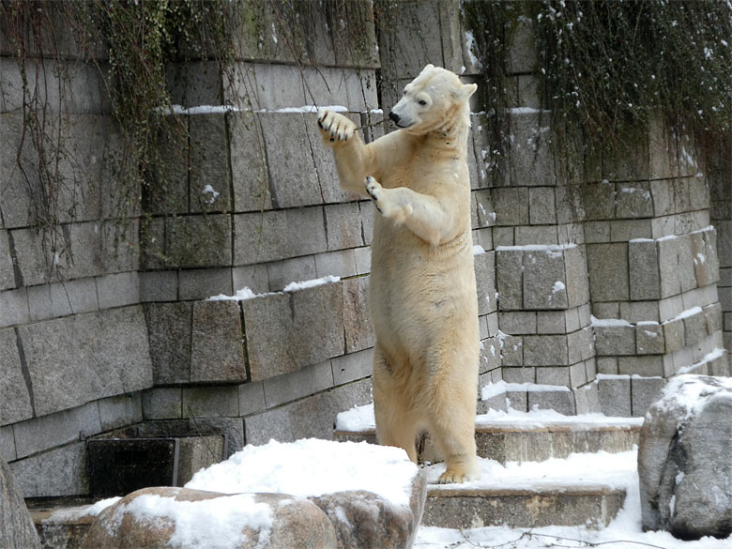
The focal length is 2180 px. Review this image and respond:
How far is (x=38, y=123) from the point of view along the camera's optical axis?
27.1 ft

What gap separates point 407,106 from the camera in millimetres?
8961

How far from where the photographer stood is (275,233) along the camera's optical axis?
10.0 metres

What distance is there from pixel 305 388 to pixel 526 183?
4.06 meters

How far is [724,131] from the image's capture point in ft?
50.7

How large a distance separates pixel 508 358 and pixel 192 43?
215 inches

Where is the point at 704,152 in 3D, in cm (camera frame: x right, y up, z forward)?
(248, 89, 1595)

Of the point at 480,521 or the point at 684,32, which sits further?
the point at 684,32

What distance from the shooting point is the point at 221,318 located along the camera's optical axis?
31.2 ft

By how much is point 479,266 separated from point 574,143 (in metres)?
1.14

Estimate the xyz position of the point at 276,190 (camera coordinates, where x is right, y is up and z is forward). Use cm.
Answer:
(-41, 38, 994)

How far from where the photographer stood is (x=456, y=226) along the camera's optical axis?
9.24m

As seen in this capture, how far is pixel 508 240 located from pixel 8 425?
21.7ft

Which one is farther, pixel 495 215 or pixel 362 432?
pixel 495 215

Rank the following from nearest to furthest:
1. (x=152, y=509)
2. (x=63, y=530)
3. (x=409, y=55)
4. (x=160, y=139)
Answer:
(x=152, y=509) → (x=63, y=530) → (x=160, y=139) → (x=409, y=55)

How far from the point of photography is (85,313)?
351 inches

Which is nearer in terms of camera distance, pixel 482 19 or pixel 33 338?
pixel 33 338

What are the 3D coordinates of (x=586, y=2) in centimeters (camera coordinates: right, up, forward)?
(143, 176, 1413)

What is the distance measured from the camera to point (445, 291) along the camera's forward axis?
9328mm

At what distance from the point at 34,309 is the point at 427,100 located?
1.83 meters

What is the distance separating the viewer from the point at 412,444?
9641mm

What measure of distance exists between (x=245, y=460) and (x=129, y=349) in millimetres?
2906

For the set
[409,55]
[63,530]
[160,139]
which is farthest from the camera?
[409,55]
